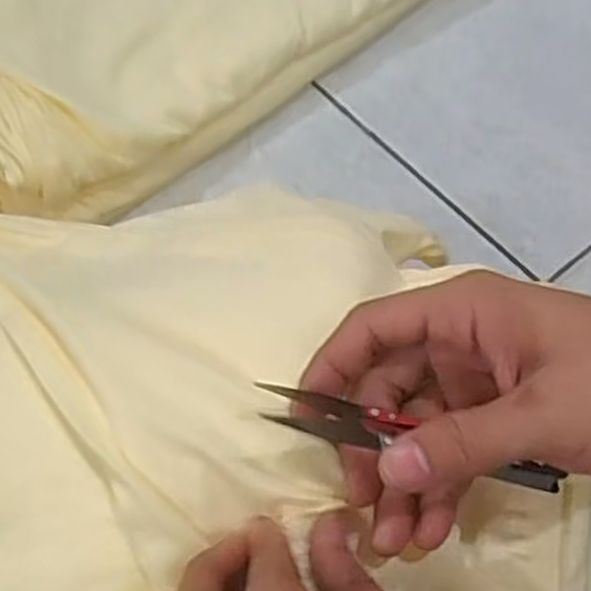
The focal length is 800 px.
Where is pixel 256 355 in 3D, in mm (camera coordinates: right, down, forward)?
(-16, 24, 316)

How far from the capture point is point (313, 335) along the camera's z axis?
31.7 centimetres

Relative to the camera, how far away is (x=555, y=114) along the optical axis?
0.70 meters

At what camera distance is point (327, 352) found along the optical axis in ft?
0.95

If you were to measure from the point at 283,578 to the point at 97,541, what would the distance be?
0.266 feet

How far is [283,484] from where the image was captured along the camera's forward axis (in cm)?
29.8

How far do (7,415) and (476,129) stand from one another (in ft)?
1.60

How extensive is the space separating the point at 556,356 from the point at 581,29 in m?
0.58

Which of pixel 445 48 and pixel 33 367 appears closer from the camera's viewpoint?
pixel 33 367

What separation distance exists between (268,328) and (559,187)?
41.1 cm

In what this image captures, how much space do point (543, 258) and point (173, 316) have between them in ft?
1.23

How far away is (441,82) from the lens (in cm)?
70.3

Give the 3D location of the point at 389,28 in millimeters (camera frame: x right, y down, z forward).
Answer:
(80, -230, 699)

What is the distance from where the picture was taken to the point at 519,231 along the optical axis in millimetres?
628

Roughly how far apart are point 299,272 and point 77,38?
354 mm

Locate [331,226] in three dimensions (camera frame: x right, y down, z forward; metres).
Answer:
(0.015, -0.029, 0.348)

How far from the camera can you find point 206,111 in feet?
1.99

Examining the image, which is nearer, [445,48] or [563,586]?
[563,586]

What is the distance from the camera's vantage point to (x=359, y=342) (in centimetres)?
28.7

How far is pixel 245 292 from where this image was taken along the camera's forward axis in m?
0.33
